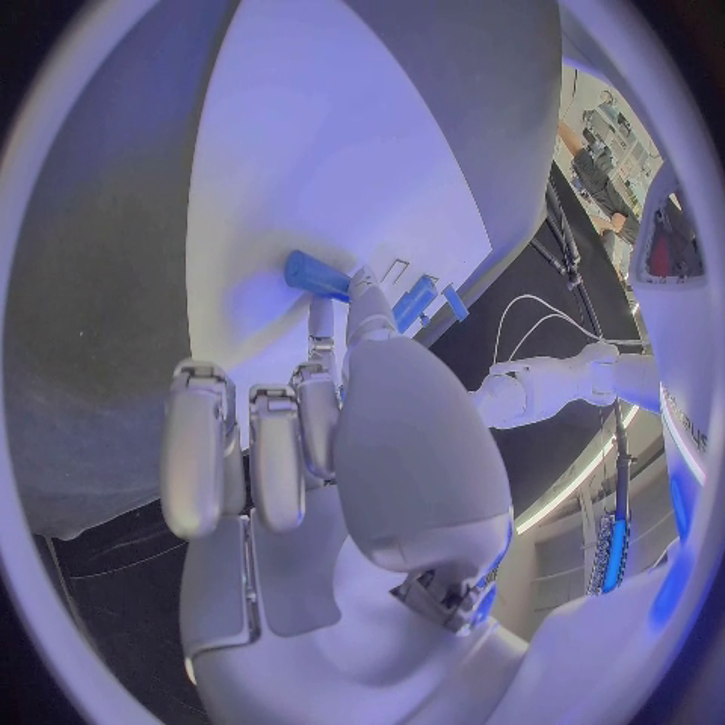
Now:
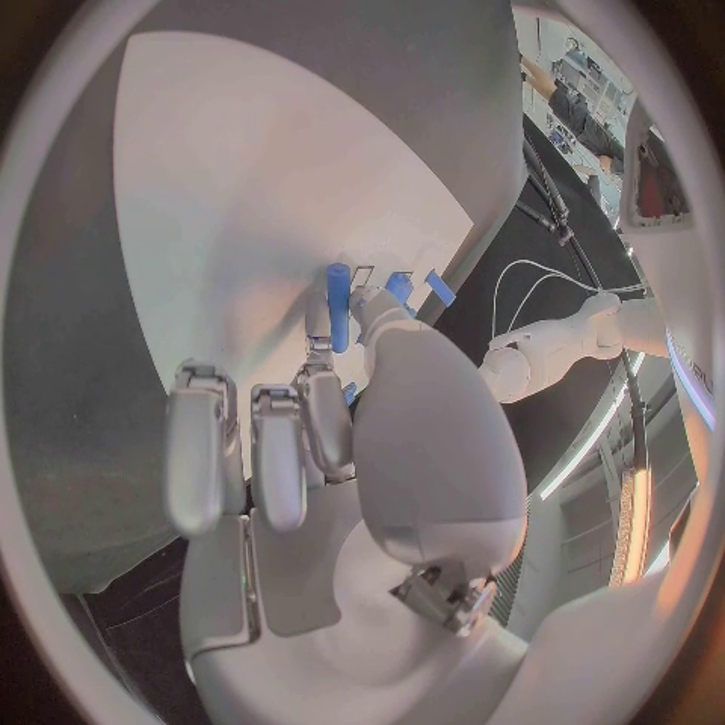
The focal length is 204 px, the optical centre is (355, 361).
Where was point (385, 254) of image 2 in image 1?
[417, 255]
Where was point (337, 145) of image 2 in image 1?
[405, 140]
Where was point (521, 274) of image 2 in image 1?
[528, 308]
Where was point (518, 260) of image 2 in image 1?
[527, 295]
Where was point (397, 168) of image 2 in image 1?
[445, 178]
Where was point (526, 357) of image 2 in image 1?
[523, 387]
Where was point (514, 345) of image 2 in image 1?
[513, 374]
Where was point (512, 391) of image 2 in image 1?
[507, 418]
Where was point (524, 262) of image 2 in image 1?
[532, 297]
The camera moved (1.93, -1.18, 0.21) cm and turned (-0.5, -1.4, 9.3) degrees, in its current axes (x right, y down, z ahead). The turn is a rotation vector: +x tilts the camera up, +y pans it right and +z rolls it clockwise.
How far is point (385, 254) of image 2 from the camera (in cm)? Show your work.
Same point in image 1: (417, 255)
Lens distortion: too large to triangulate
Depth ≈ 15.6 cm
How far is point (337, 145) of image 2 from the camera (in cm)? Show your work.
Same point in image 1: (405, 140)
Lens distortion: too large to triangulate
Depth ≈ 7.0 cm
